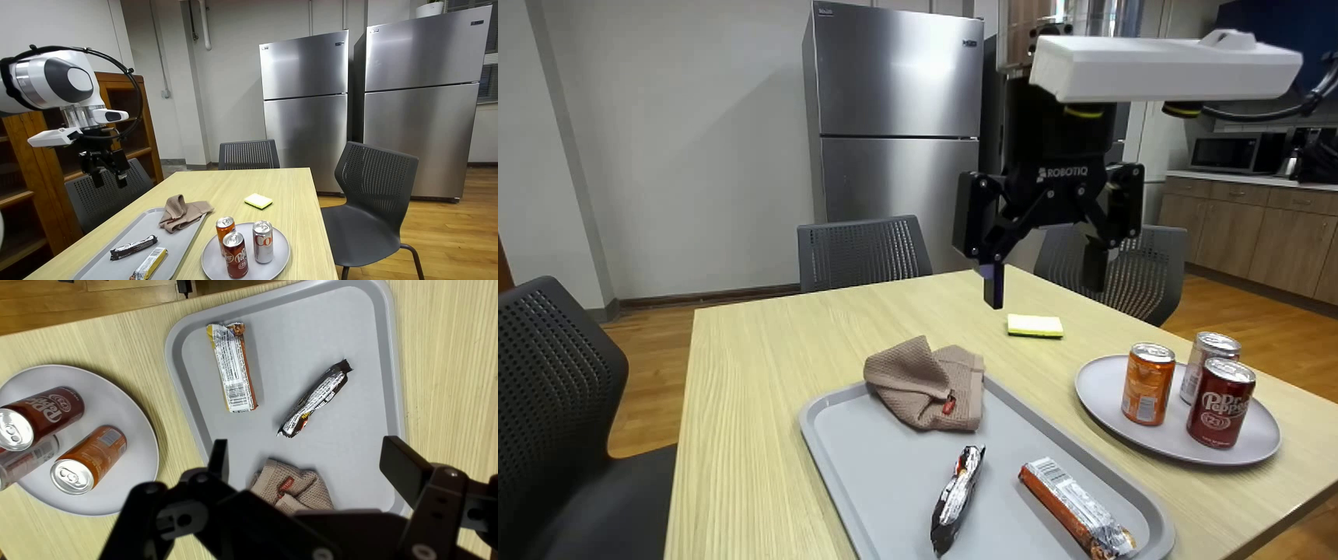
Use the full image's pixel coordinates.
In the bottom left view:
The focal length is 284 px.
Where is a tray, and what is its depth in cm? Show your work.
Position in the image: (278, 377)
Endpoints: (183, 410), (401, 393)
Size in pixels = sqrt((401 - 183)^2 + (410 - 393)^2) = 219 px
Physical size: about 30.8 cm
Depth = focal length * physical size / size in pixels = 284 * 30.8 / 219 = 39.9 cm
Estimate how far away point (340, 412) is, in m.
0.422
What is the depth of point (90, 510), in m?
0.496
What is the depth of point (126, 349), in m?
0.403
